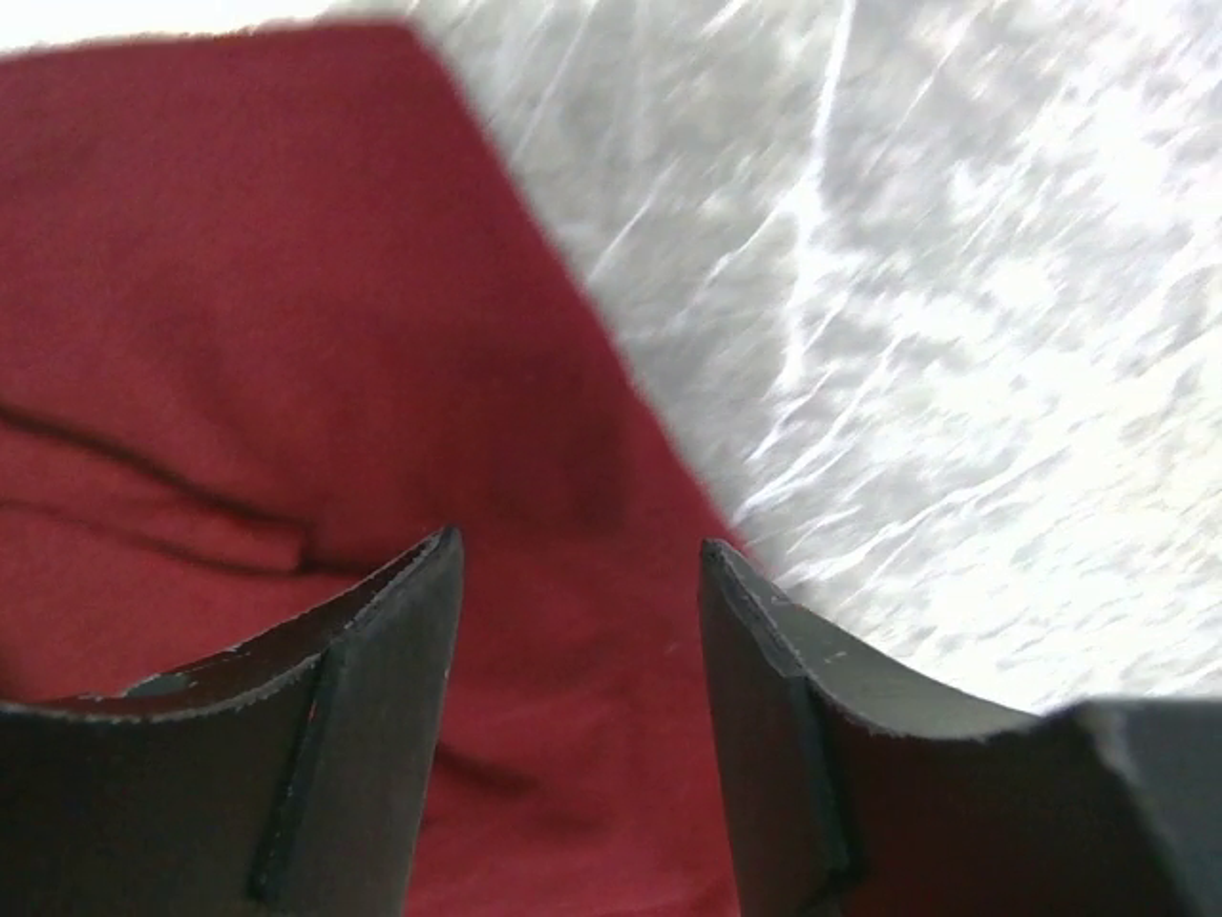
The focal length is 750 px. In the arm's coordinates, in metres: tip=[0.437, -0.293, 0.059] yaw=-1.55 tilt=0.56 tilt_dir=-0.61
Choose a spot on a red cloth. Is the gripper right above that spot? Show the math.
Red cloth: pixel (298, 342)
Going straight down, the gripper lands at: (529, 470)
Offset right in the picture ≈ -0.048 m
Offset up in the picture ≈ 0.036 m
Picture right, in the arm's axes = (cos(yaw), sin(yaw)) = (cos(-1.55), sin(-1.55)) = (0.021, -1.000)
Picture up, in the arm's axes = (-sin(yaw), cos(yaw)) = (1.000, 0.021)
Move = offset right × picture right + offset up × picture up = -0.048 × (0.021, -1.000) + 0.036 × (1.000, 0.021) = (0.035, 0.049) m
New position = tip + move = (0.437, -0.293) + (0.035, 0.049) = (0.472, -0.244) m
Distance to move = √(0.035² + 0.049²) = 0.060 m
Lined up (within 0.02 m)? 0.060 ≥ 0.02, so no
